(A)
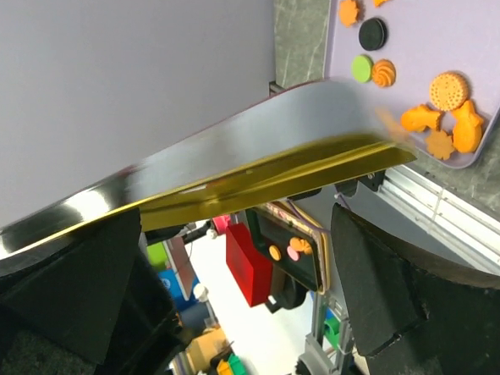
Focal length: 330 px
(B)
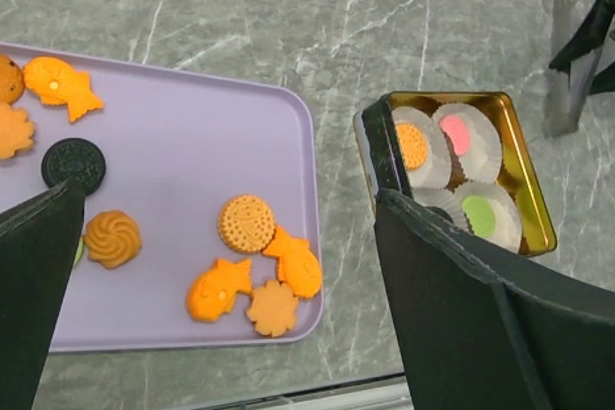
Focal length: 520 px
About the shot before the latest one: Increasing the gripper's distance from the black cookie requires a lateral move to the left.
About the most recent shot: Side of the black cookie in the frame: left.
